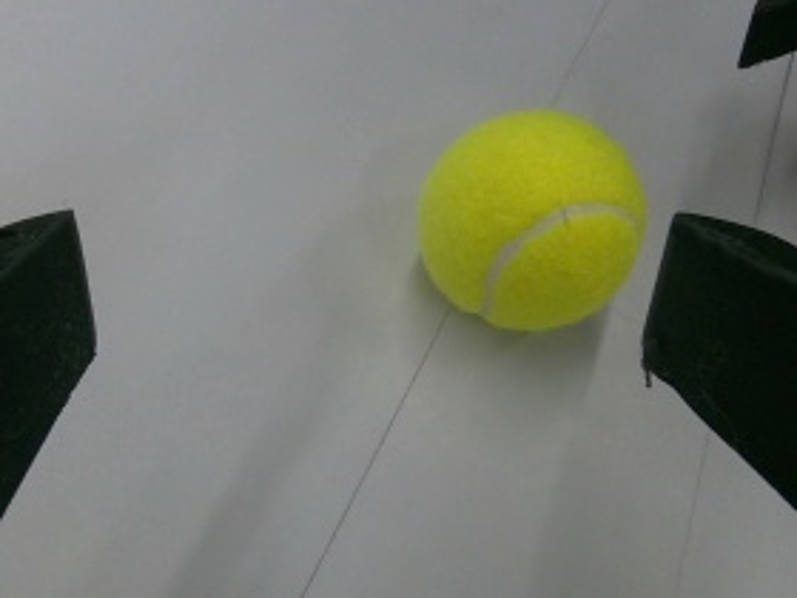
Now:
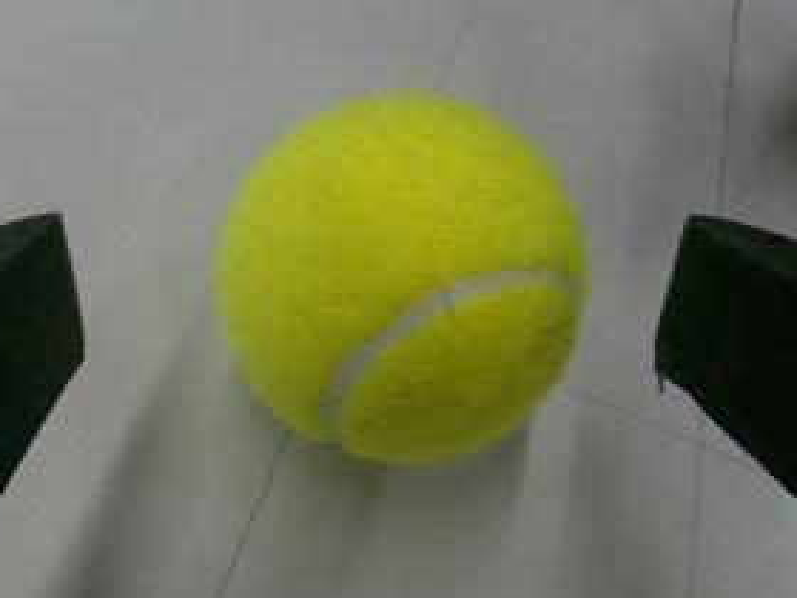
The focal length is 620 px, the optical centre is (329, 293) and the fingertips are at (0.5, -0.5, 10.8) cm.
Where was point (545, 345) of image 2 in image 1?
[617, 250]
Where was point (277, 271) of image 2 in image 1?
[469, 198]
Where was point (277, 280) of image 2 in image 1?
[469, 202]
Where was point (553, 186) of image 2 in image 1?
[627, 165]
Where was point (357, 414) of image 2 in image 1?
[506, 278]
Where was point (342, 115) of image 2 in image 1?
[507, 119]
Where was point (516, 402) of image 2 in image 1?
[599, 281]
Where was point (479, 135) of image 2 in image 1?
[586, 133]
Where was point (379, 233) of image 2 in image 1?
[530, 178]
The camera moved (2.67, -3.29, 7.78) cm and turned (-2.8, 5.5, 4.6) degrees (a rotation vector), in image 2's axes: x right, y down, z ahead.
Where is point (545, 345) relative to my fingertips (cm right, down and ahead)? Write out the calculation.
In image 1: (617, 250)
Lens distortion: small
With the camera's turn undone = (617, 250) rotated by (2.8, -5.5, -4.6) degrees = (544, 202)
Parallax in y = 202 - 345 = -143 px
Pixels from centre = 202 - 293 = -91 px
Depth = (focal length · move down - pixels from centre · move ahead) / parallax = (620 · (-3.29) - (-91) · 7.78) / (-143) = (-2039.8 - (-707.98)) / (-143) = -1331.82 / (-143) = 9.3 cm
Right of the camera = (x - centre x) · depth / focal length = (545 - 329) · 9.3 / 620 = 3.2 cm
Down from the camera = (y - centre y) · depth / focal length = (345 - 293) · 9.3 / 620 = 0.8 cm
Offset = (right, down, depth) - fingertips = (3.2, 0.8, 9.3) - (0.5, -0.5, 10.8) = (2.7, 1.3, -1.5) cm
If I closed now, would that point be between the fingertips? maybe
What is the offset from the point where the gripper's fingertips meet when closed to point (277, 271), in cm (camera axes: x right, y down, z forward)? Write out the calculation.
In image 1: (469, 198)
Lens distortion: small
With the camera's turn undone = (469, 198) rotated by (2.8, -5.5, -4.6) degrees = (399, 160)
Parallax in x = 399 - 277 = 122 px
Pixels from centre = 399 - 329 = 70 px
Depth = (focal length · move right - pixels from centre · move ahead) / parallax = (620 · 2.67 - 70 · 7.78) / 122 = (1655.4 - 544.6) / 122 = 1110.8 / 122 = 9.1 cm
Right of the camera = (x - centre x) · depth / focal length = (277 - 329) · 9.1 / 620 = -0.8 cm
Down from the camera = (y - centre y) · depth / focal length = (271 - 293) · 9.1 / 620 = -0.3 cm
Offset = (right, down, depth) - fingertips = (-0.8, -0.3, 9.1) - (0.5, -0.5, 10.8) = (-1.3, 0.2, -1.7) cm
If I closed now, would that point be between the fingertips? yes
